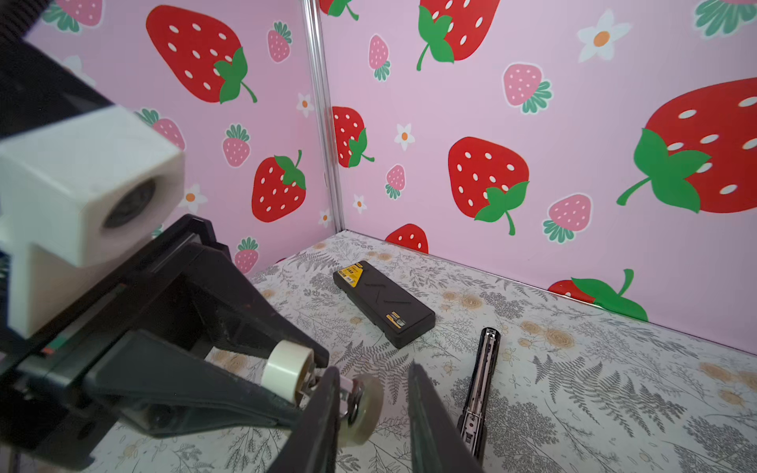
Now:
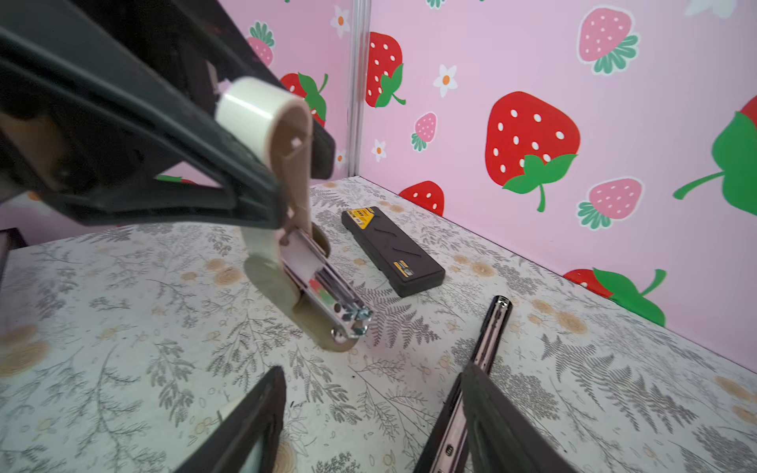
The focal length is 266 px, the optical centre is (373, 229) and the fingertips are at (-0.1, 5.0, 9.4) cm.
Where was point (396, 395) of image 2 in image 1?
[404, 453]
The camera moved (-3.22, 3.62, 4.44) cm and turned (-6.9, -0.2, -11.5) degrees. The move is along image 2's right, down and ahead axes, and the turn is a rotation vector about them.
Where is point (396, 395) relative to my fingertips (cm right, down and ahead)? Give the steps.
Same point in image 1: (404, 453)
Lens distortion: small, but non-square pixels can throw off triangulation
Depth ≈ 28.3 cm
Right of the camera ≈ 2.4 cm
Down from the camera ≈ 16.6 cm
Offset = (right, down, depth) - fingertips = (2.4, 16.6, 28.3) - (-0.1, 5.0, 9.4) = (2.5, 11.6, 18.9) cm
If I closed now, would that point be between the fingertips? no
